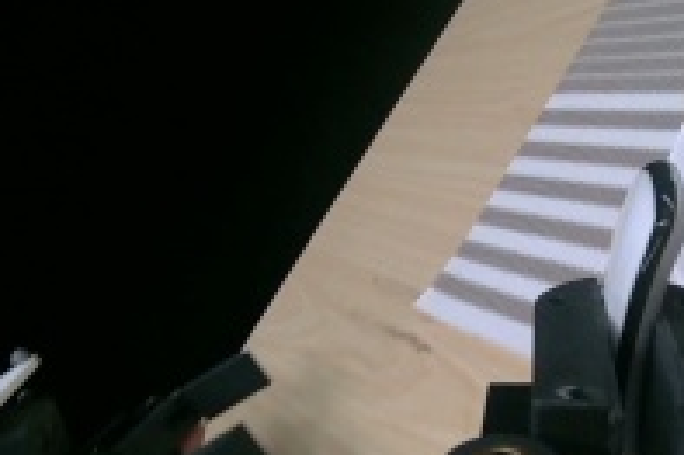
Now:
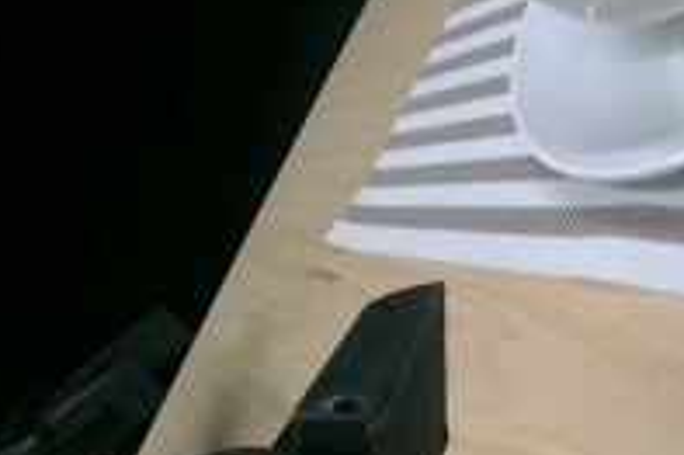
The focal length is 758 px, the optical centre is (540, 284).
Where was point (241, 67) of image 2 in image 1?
[256, 43]
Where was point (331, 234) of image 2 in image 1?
[420, 299]
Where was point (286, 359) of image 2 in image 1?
[365, 419]
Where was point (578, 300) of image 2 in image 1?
out of view
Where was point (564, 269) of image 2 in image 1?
out of view
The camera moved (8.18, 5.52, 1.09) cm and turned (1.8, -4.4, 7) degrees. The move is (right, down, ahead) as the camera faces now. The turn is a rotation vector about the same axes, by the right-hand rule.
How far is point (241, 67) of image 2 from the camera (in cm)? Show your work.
Match in image 1: (256, 43)
Lens distortion: small
With the camera's turn undone = (256, 43) rotated by (-1.8, 4.4, -7) degrees = (298, 106)
Shift in x = 298 - 241 = 57 px
Pixels from centre = 298 - 540 = -242 px
Depth = (focal length * move right - pixels from centre * move ahead) / shift = (758 * 8.18 - (-242) * 1.09) / 57 = (6200.44 - (-263.78)) / 57 = 6464.22 / 57 = 113.4 cm
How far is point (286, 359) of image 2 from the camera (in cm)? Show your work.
Match in image 1: (365, 419)
Lens distortion: small
With the camera's turn undone = (365, 419) rotated by (-1.8, 4.4, -7) degrees = (443, 458)
Shift in x = 443 - 286 = 157 px
Pixels from centre = 443 - 540 = -97 px
Depth = (focal length * move right - pixels from centre * move ahead) / shift = (758 * 8.18 - (-97) * 1.09) / 157 = (6200.44 - (-105.73)) / 157 = 6306.17 / 157 = 40.2 cm
